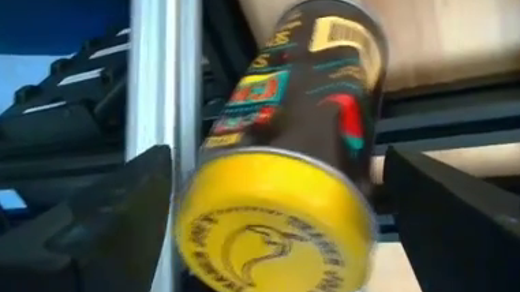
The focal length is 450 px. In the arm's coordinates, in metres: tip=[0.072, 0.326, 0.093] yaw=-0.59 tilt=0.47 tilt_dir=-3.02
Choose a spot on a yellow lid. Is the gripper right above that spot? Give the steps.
Yellow lid: pixel (275, 224)
Going straight down, the gripper lands at: (289, 163)
Offset right in the picture ≈ 0.002 m
Offset up in the picture ≈ 0.000 m
Picture right, in the arm's axes = (cos(yaw), sin(yaw)) = (cos(-0.59), sin(-0.59)) = (0.831, -0.556)
Picture up, in the arm's axes = (-sin(yaw), cos(yaw)) = (0.556, 0.831)
Move = offset right * picture right + offset up * picture up = 0.002 * (0.831, -0.556) + 0.000 * (0.556, 0.831) = (0.002, -0.001) m
Target = tip + move = (0.072, 0.326) + (0.002, -0.001) = (0.074, 0.325) m
Length of the move = sqrt(0.002^2 + (-0.001)^2) = 0.002 m
Lined up (within 0.02 m)? 0.002 < 0.02, so yes
